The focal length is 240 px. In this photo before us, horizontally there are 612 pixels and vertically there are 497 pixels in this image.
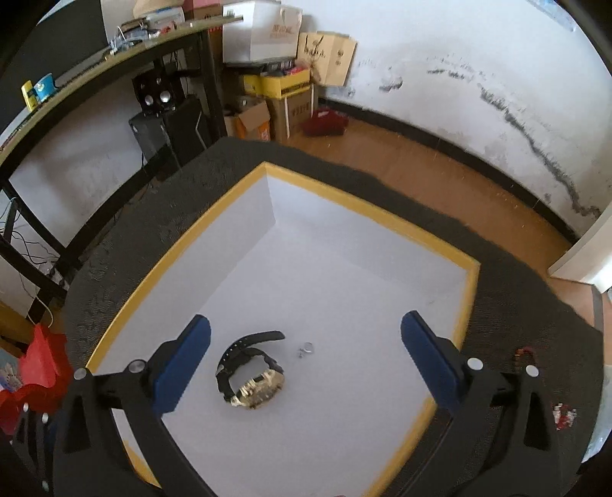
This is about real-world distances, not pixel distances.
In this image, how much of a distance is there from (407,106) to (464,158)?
47.4cm

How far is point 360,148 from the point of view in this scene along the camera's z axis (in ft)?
3.930

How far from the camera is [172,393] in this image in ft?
0.209

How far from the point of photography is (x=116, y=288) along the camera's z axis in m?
0.275

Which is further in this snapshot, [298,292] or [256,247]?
[256,247]

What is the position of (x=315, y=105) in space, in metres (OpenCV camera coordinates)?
(0.052, -0.882, 1.234)

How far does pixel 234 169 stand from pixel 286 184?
0.213 m

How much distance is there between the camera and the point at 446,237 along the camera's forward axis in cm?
31.9

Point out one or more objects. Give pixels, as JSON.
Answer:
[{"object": "small silver ring", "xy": [306, 349]}]

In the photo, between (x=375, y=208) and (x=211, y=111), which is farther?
(x=211, y=111)

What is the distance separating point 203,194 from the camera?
37.2cm

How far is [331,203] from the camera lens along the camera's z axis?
229 mm

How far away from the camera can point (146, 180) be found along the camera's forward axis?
105.6cm

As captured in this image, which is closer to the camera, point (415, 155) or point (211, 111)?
point (211, 111)

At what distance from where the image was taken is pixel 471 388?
52mm

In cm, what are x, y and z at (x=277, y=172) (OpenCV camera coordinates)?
(-3.1, -8.3, 23.8)

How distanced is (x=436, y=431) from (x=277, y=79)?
1.258 m

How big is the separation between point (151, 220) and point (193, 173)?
12.7 centimetres
